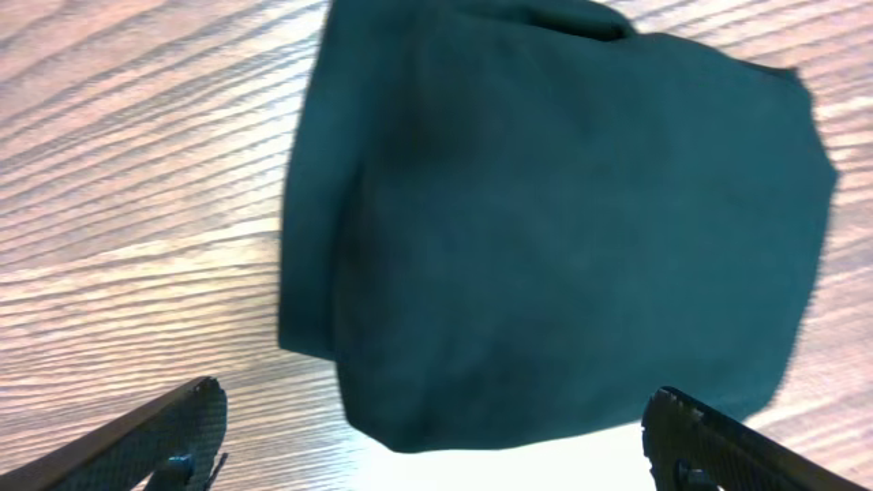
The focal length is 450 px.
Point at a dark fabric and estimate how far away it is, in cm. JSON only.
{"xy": [562, 176], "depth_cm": 19.9}
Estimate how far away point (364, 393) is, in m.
0.208
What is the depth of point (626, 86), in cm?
19.9
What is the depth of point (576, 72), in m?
0.197
